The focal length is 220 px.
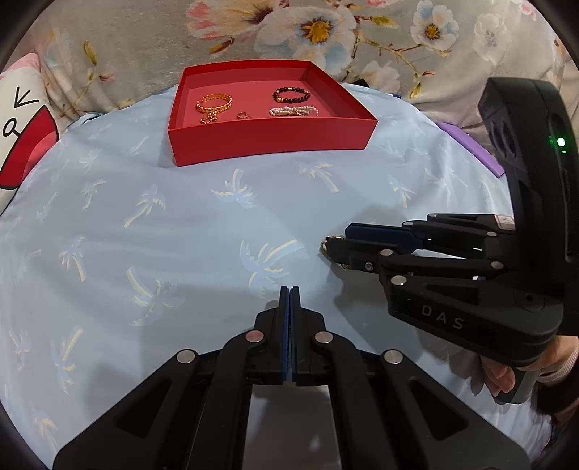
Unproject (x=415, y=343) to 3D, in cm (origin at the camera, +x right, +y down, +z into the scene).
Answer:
(8.6, 7.4, 12.1)

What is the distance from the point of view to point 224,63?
0.30 m

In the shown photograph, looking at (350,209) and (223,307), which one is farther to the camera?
(350,209)

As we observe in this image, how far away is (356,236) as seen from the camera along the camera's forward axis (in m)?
0.16

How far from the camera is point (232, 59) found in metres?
0.35

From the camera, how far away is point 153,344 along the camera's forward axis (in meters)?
0.10

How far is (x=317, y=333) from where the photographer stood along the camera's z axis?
0.08 metres

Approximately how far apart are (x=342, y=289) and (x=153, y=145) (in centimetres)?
27.3

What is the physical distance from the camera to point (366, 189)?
0.22 meters

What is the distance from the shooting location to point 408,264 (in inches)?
3.77

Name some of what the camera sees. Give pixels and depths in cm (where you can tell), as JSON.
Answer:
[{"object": "small ring", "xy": [243, 115]}, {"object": "dark bead bracelet", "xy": [291, 95]}, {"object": "gold chain bracelet", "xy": [213, 103]}, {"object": "red tray", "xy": [268, 139], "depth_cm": 22.2}, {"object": "blue palm-print cloth", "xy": [144, 235], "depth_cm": 15.0}]

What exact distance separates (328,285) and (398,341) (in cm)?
6.3

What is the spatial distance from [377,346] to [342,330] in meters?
0.03

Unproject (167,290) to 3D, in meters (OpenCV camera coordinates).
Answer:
(-0.080, 0.036, 0.126)

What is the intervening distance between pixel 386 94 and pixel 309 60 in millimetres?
195

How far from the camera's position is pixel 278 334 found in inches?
3.23

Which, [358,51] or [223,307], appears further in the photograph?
[358,51]

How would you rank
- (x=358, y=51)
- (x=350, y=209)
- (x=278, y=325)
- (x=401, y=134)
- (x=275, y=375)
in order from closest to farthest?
(x=275, y=375) < (x=278, y=325) < (x=350, y=209) < (x=401, y=134) < (x=358, y=51)
